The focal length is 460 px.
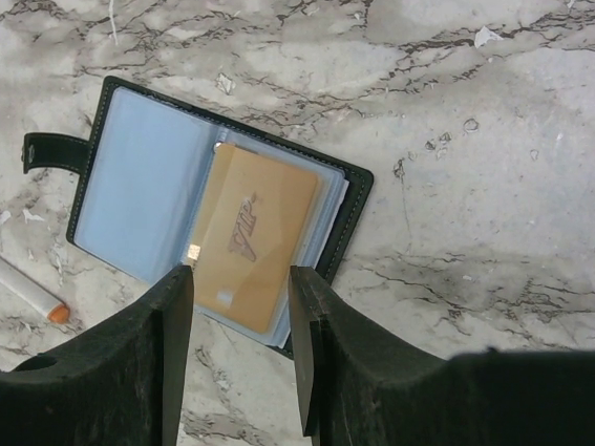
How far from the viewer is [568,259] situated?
0.203 meters

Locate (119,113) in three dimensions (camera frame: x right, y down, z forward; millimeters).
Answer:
(-98, -60, 241)

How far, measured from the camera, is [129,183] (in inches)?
9.61

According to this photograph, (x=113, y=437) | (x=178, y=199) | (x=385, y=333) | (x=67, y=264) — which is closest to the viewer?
(x=113, y=437)

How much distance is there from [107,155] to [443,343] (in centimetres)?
20.0

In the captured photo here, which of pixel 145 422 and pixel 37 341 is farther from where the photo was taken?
pixel 37 341

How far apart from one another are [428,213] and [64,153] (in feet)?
0.676

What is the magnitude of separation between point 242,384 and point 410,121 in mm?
165

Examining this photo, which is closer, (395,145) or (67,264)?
(395,145)

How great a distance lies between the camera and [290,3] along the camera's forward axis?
0.220 meters

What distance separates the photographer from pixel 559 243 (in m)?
0.203

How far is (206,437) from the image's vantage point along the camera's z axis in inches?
10.43

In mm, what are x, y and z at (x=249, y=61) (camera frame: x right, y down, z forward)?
(-25, -82, 230)

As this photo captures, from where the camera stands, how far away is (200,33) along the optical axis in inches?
9.24

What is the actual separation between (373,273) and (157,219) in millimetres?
116

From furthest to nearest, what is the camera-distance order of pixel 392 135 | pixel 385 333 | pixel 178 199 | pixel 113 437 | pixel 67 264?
pixel 67 264
pixel 178 199
pixel 392 135
pixel 385 333
pixel 113 437

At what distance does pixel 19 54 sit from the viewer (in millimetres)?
268

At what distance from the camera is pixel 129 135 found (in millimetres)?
241

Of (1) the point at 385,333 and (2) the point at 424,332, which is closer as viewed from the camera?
(1) the point at 385,333

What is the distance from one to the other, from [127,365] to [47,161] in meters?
0.217

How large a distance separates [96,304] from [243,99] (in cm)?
15.7

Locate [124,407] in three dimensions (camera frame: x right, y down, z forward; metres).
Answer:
(-0.028, 0.030, 0.071)

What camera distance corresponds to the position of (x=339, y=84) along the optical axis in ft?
0.719
